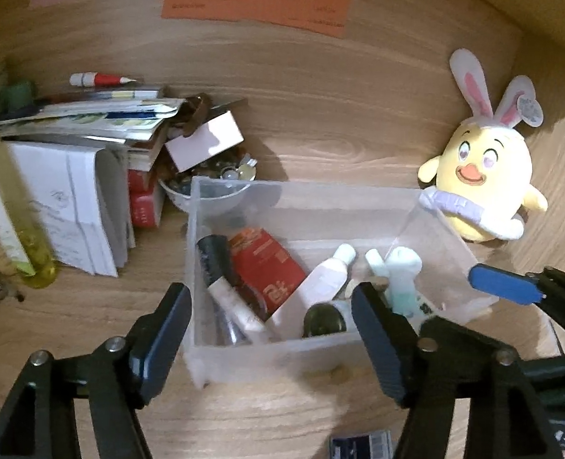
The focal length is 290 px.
Q: Is the small blue packet at (x=361, y=450) out past 34 centimeters from the camera? True or false?
A: False.
Q: Is the spot at pixel (x=112, y=335) out past 10 centimeters from the camera? True or false?
A: True.
Q: Is the pale green tube at (x=405, y=281) out past 50 centimeters from the camera? True or false?
A: False.
